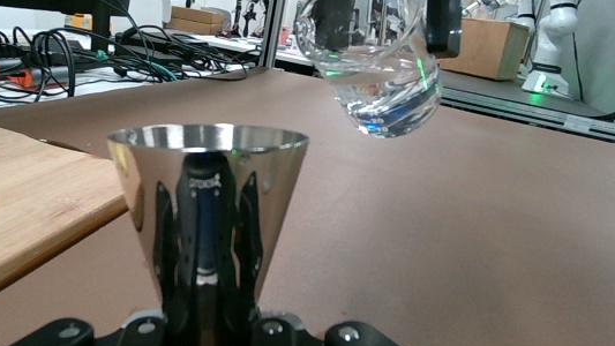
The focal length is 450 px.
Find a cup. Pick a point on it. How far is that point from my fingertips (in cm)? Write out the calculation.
Where the fingertips would meet: pixel (221, 293), depth ≈ 16.4 cm
Cup: pixel (373, 55), depth ≈ 23.7 cm
Forward = object depth − fingertip depth = 23.7 − 16.4 = 7.3 cm
Right of the fingertips ≈ 7.6 cm
Down from the fingertips ≈ -9.9 cm
Total distance = √(forward² + right² + down²) = √(7.3² + 7.6² + (-9.9)²) = 14.5 cm
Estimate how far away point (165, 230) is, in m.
0.099
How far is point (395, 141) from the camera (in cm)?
76.0
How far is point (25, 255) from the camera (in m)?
0.269
